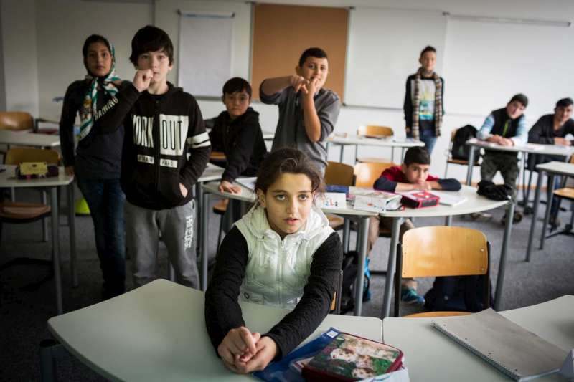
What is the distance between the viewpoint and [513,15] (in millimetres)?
6094

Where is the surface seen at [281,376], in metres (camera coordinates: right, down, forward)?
(-0.01, 0.38, 1.00)

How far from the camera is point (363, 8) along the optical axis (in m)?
6.05

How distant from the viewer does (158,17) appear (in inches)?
240

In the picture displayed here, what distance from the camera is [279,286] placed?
4.78 ft

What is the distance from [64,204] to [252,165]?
8.72 feet

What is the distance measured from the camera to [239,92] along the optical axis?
9.25 feet

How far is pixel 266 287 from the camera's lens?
57.8 inches

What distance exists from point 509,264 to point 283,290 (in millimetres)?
2834

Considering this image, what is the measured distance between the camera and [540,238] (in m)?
4.25

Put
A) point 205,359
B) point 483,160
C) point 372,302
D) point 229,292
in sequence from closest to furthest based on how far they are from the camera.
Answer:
1. point 205,359
2. point 229,292
3. point 372,302
4. point 483,160

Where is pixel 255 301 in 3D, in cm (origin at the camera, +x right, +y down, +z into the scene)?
(-10, 34, 149)

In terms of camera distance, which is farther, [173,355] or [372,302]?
[372,302]

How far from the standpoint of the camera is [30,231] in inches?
152

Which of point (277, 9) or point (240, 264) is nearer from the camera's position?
point (240, 264)

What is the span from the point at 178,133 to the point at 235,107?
0.86 m

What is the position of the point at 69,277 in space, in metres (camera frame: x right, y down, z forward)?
(-1.36, 0.54, 3.03)

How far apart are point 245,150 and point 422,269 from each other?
115 cm

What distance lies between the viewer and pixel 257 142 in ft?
9.37

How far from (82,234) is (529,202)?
491 centimetres

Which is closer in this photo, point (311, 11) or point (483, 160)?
point (483, 160)

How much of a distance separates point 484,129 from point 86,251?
152 inches

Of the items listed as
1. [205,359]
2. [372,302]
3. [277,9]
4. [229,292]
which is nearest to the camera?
[205,359]
